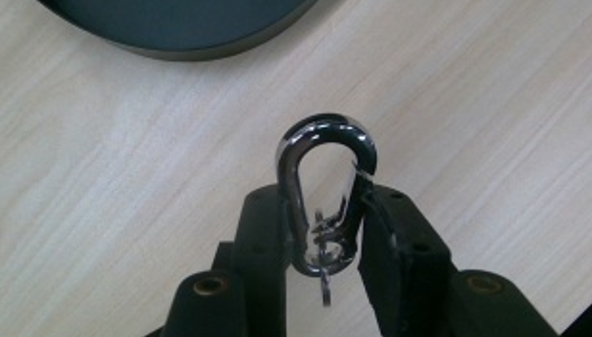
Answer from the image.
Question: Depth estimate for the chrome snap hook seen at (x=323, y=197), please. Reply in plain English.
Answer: I'd say 0.195 m.

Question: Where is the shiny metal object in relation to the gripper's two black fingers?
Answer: Between the two fingers

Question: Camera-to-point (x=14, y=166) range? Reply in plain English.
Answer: About 0.181 m.

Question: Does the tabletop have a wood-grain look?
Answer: Yes, the tabletop has a pale wood-grain look.

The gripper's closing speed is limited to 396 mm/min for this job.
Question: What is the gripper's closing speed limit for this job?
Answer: 396 mm/min

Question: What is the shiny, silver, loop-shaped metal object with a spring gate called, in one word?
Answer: Carabiner

